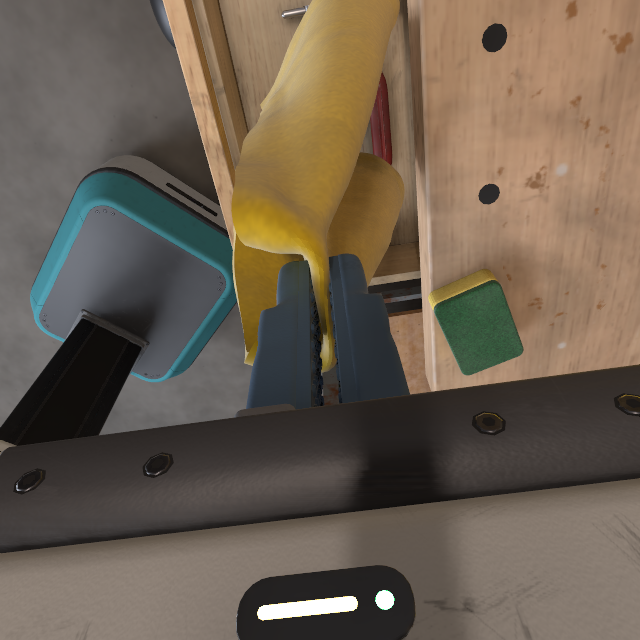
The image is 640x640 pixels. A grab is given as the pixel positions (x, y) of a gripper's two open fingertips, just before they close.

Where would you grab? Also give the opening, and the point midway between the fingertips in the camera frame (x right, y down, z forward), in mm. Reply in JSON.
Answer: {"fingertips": [[432, 335], [515, 301]], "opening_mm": 87, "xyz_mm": [155, -1, 479]}

